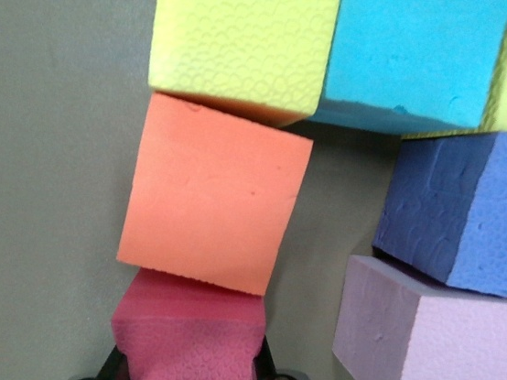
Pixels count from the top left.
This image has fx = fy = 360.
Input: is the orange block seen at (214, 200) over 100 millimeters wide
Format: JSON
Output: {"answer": false}
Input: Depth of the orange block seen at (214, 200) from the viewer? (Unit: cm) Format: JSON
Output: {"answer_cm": 12.8}
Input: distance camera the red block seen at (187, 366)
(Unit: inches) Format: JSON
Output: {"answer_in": 5.1}
